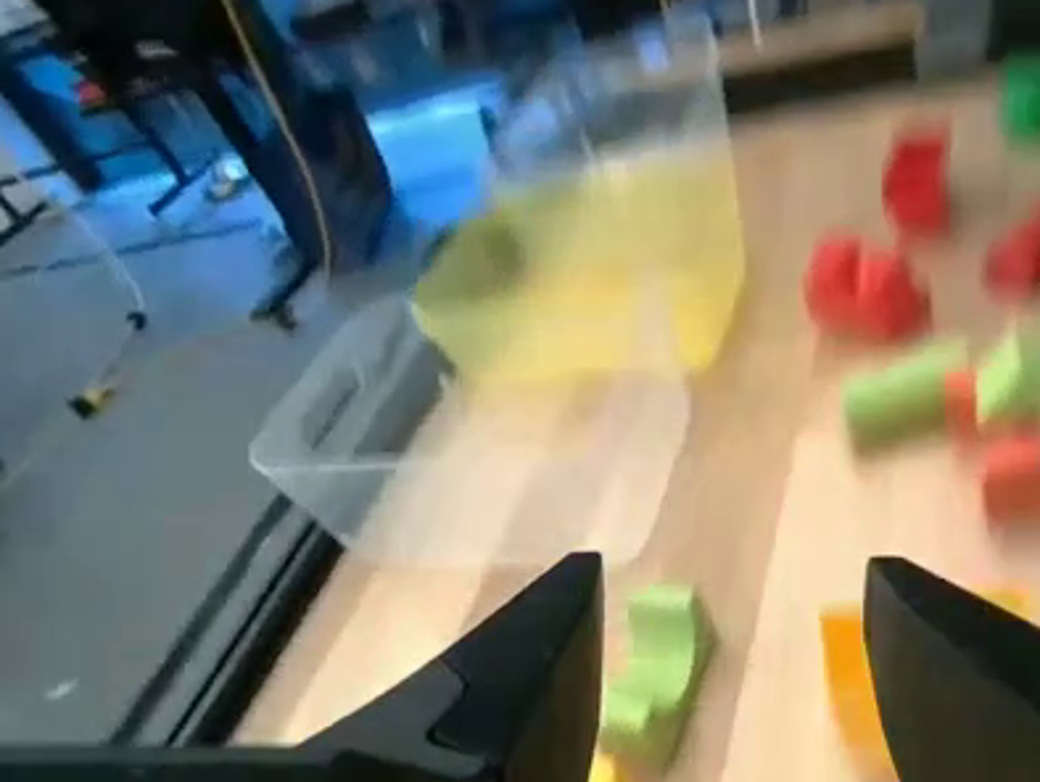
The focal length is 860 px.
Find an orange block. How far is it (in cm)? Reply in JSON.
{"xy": [843, 622], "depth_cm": 29.7}
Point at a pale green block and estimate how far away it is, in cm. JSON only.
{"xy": [896, 397], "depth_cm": 38.4}
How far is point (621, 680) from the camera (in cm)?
33.8
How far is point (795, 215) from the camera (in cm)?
55.6
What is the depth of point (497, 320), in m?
0.478
